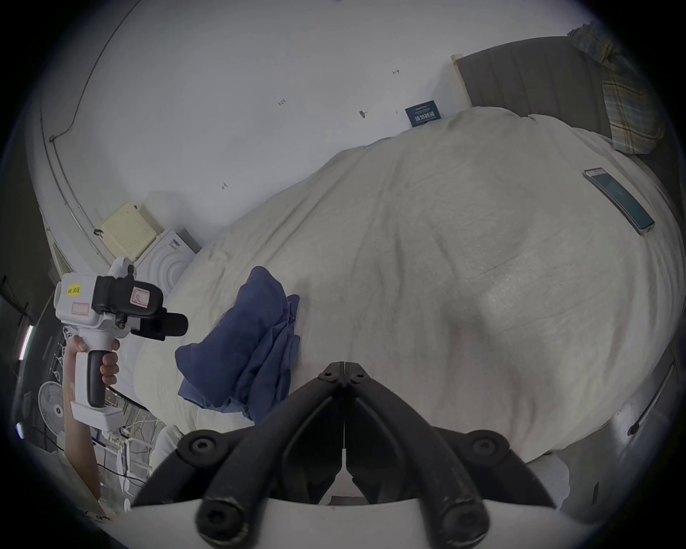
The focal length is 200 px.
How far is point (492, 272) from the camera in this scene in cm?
17.8

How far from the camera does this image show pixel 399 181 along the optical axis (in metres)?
0.403

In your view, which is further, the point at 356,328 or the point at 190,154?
the point at 190,154

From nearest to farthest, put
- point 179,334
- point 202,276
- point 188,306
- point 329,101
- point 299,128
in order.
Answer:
point 179,334 < point 188,306 < point 202,276 < point 329,101 < point 299,128

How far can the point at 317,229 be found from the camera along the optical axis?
446 mm

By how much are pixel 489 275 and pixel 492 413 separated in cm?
13.4

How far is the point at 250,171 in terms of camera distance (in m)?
1.086

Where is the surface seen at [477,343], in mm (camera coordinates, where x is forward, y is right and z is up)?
(146, 117, -60)

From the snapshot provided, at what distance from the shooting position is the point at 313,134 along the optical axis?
938 millimetres

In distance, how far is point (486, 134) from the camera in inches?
14.60

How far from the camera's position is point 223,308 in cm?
42.2

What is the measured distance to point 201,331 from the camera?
16.17 inches

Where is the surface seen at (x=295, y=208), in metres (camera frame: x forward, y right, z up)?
(0.641, -0.158, 0.221)

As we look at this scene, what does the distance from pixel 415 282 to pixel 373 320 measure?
6.5 centimetres

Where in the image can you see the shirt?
[245,346]

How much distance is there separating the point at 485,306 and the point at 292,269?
12.80 inches

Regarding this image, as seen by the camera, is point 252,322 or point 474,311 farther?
point 252,322

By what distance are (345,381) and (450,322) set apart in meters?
0.132
